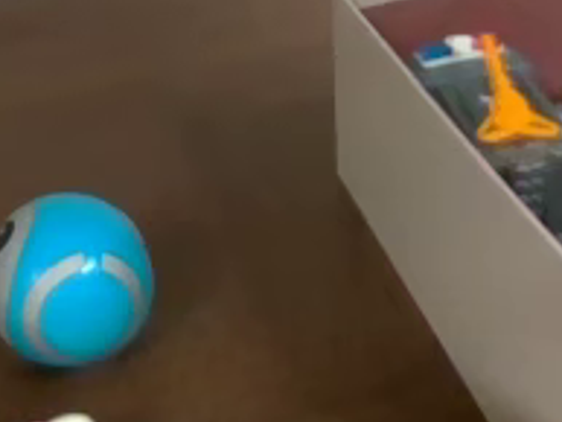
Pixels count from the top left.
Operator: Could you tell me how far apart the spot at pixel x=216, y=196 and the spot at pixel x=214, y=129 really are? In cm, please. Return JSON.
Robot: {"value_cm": 5.3}
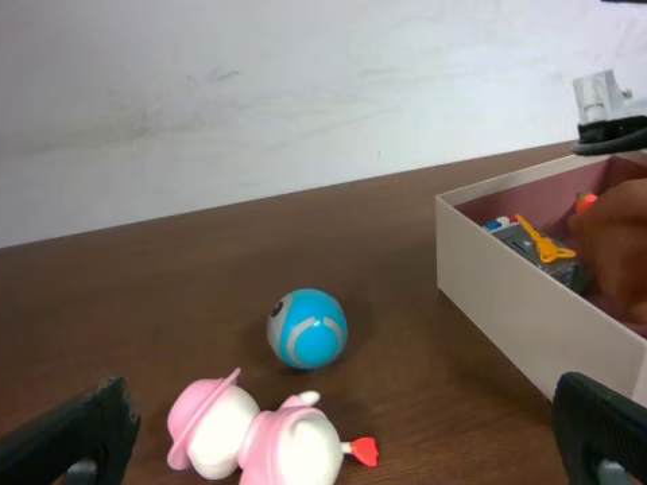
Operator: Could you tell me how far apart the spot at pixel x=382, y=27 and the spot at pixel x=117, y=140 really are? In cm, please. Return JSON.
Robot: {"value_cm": 36.6}
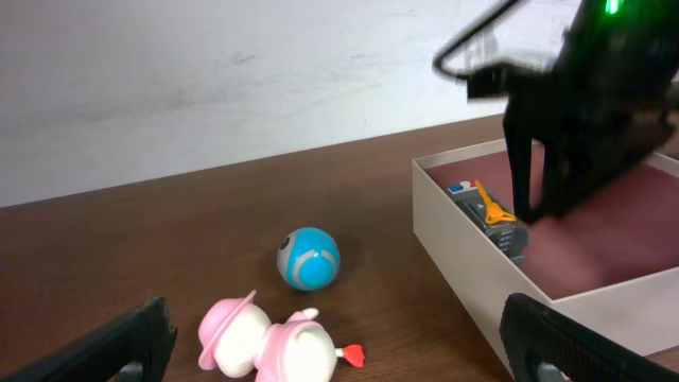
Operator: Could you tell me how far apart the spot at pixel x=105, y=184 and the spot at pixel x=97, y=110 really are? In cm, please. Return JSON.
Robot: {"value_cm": 13.4}
